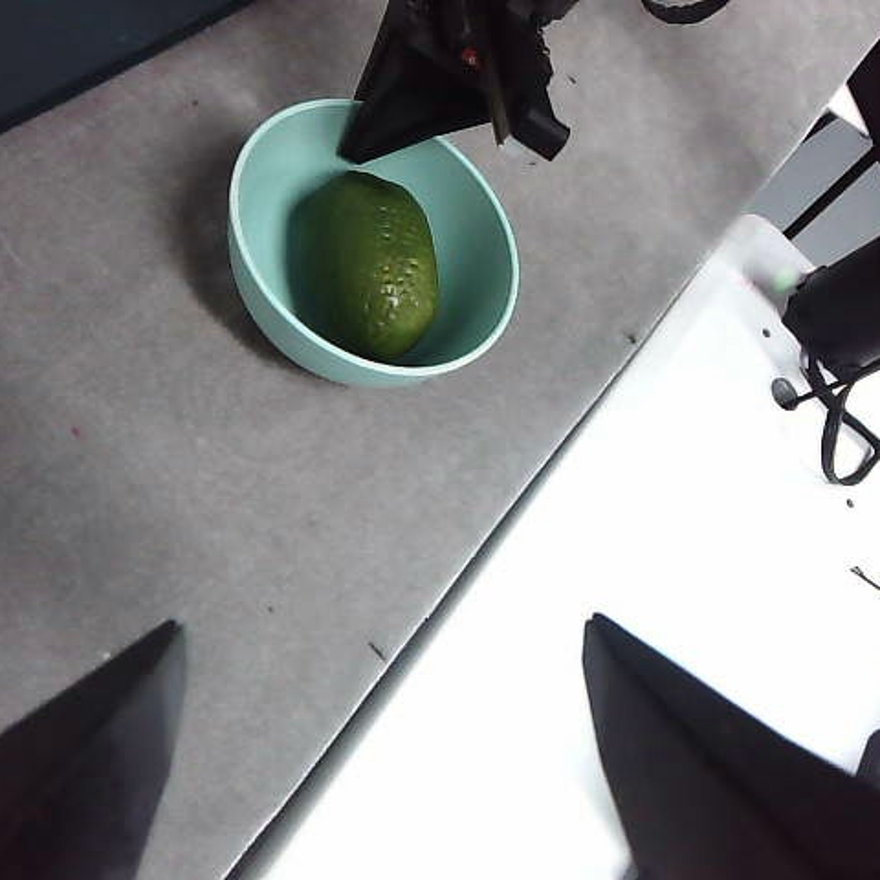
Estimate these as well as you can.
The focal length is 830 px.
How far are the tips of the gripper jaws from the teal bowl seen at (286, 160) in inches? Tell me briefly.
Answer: About 10.3 inches from the teal bowl.
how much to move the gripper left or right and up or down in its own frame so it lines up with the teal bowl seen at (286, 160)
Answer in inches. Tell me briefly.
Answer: The gripper should go 1.6 inches left and 2.3 inches up.
